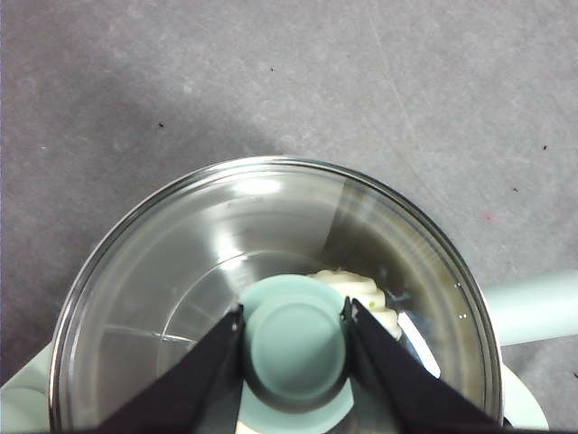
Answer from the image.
does the spot at pixel column 524, row 84 sit further than 10 inches away from the lens
Answer yes or no.
Answer:
yes
The spot at pixel column 60, row 77 and the knob seen at column 295, row 339: which one is nearer to the camera?
Answer:
knob seen at column 295, row 339
What's the camera's distance to the spot at pixel column 480, row 143? Answer in inches. Just the number.
Answer:
14.0
I need the actual distance from the spot at pixel column 480, row 143 to the knob seen at column 295, row 339, not the on-screen one. Answer in inches. Just the number.
Answer:
12.2
What distance is there between the spot at pixel column 60, row 77 and the spot at pixel column 255, row 28? Answer in inches. Just the number.
Answer:
6.4
